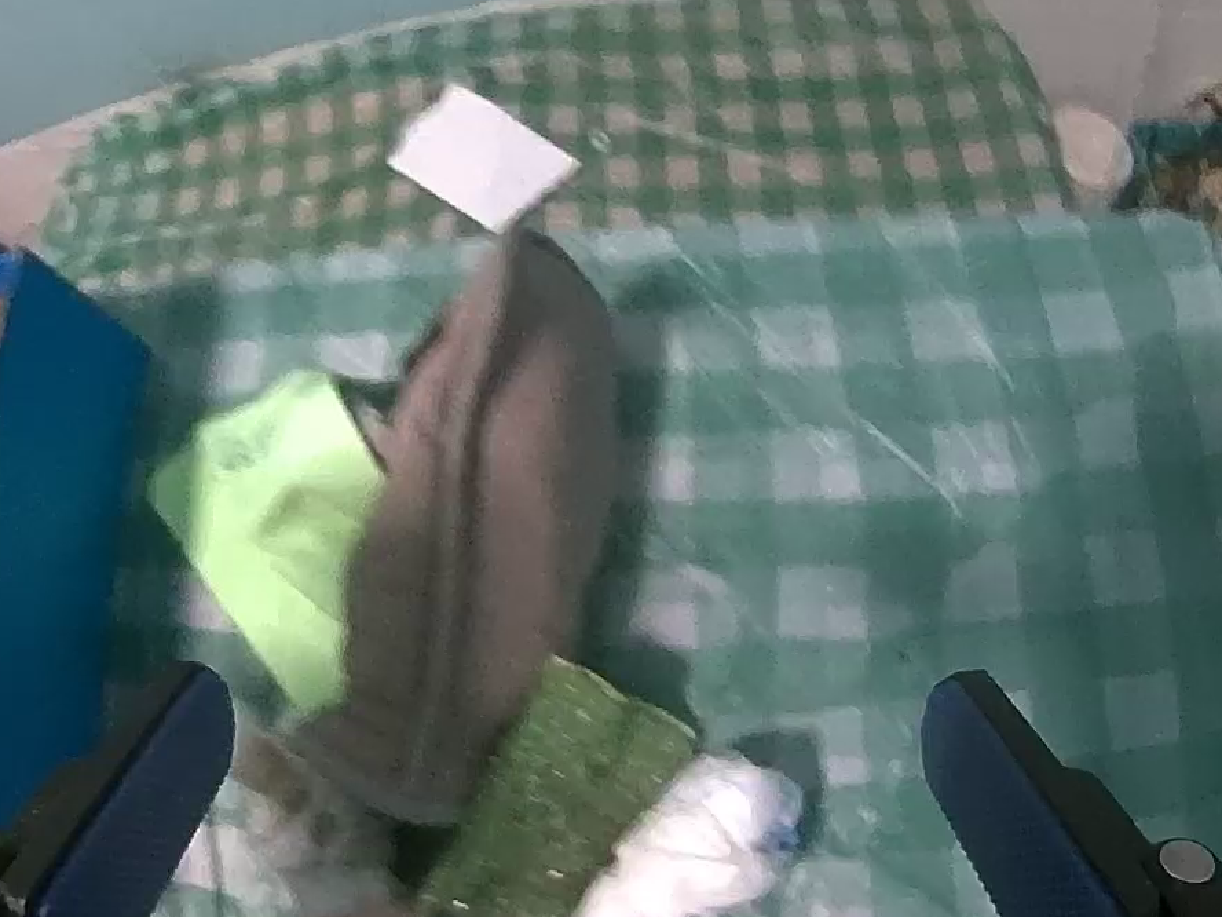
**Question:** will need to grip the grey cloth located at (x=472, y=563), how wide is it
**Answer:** ~8 centimetres

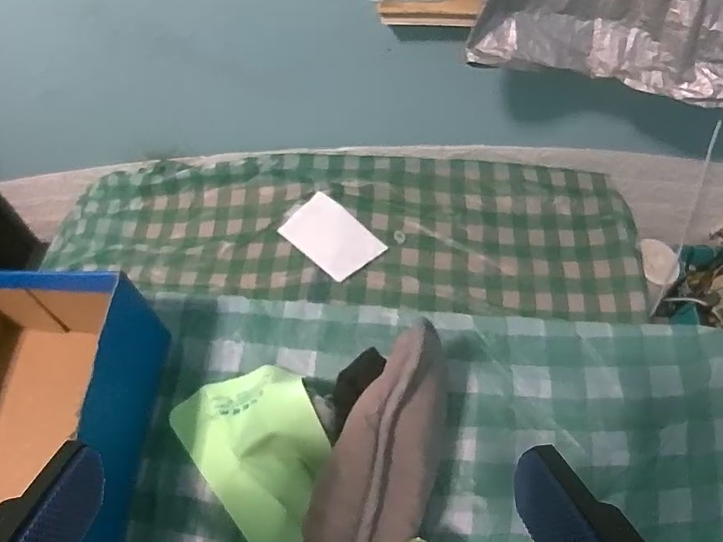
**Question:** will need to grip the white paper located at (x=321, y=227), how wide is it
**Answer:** ~11 centimetres

